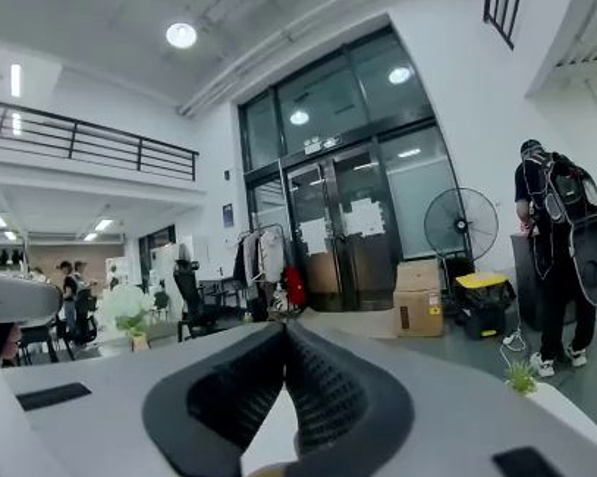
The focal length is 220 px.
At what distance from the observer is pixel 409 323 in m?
2.23

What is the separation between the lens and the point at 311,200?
3.83 meters

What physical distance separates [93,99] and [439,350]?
22.019ft

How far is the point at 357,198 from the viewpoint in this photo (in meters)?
3.42

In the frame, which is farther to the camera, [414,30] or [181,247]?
[181,247]

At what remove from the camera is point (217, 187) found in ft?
15.23

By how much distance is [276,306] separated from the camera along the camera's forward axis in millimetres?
3616

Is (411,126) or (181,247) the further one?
(181,247)

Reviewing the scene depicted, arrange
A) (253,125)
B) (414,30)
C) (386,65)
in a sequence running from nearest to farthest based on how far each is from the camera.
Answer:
(414,30), (386,65), (253,125)

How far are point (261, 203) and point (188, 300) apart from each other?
2.48 meters

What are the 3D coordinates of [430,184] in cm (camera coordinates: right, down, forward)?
(189.3, -74.2, 287.4)

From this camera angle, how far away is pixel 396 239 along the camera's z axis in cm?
312.4

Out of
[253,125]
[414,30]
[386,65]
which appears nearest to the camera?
[414,30]

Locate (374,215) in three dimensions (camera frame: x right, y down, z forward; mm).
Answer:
(1161, -345, 3287)

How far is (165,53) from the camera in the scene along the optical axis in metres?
3.67

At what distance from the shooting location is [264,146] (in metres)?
4.47

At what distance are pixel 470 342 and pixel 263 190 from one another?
13.502ft

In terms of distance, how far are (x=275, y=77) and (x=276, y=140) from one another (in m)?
1.42

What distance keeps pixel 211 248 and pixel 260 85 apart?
12.464 ft

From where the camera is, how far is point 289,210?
4.02m

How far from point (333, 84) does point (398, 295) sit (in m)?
3.75

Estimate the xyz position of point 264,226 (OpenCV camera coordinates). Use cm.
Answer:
(-60.7, -20.6, 397.8)
